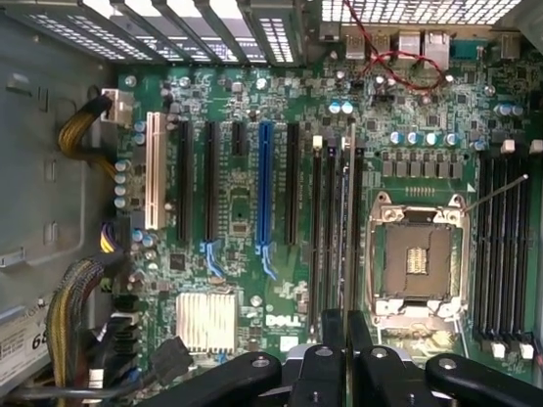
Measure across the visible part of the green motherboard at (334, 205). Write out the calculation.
Physical size ≈ 31.5 cm
Endpoints: (123, 199), (538, 212)
Size in the image = √((538 - 123)² + (212 - 199)²) = 415 px
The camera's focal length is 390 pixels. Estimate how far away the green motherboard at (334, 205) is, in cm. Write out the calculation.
Depth = focal length × physical size / size in the image = 390 × 31.5 / 415 = 29.6 cm
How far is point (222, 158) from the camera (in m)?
0.294
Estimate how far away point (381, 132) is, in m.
0.290
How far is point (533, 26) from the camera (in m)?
0.225
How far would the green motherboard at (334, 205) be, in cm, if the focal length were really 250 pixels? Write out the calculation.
Depth = focal length × physical size / size in the image = 250 × 31.5 / 415 = 19.0 cm
